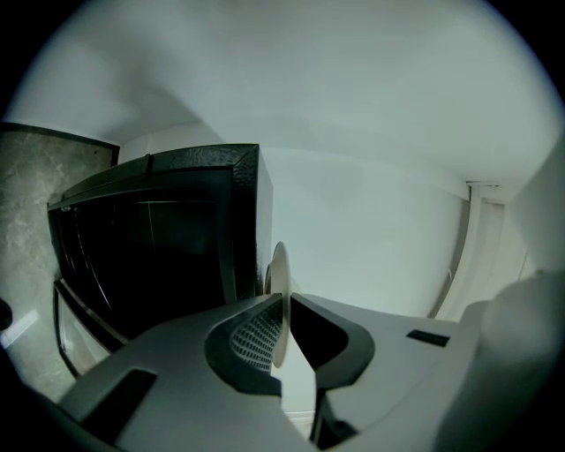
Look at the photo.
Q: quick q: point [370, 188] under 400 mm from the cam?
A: no
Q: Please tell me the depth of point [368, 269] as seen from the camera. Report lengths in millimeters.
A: 666 mm
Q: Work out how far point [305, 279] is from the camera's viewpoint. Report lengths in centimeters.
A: 64.9 cm
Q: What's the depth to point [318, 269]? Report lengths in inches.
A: 25.3 in
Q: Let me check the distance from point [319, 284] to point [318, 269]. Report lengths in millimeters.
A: 93 mm
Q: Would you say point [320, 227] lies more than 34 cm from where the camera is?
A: yes
